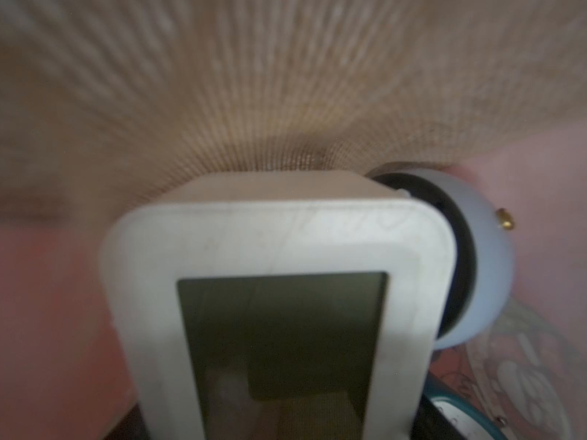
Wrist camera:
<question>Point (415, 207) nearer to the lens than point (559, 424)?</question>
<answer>Yes.</answer>
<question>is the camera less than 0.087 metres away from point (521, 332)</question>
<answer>No.</answer>
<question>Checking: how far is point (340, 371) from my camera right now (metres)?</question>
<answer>0.056 metres.</answer>
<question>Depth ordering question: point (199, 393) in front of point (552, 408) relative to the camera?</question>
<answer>Yes.</answer>
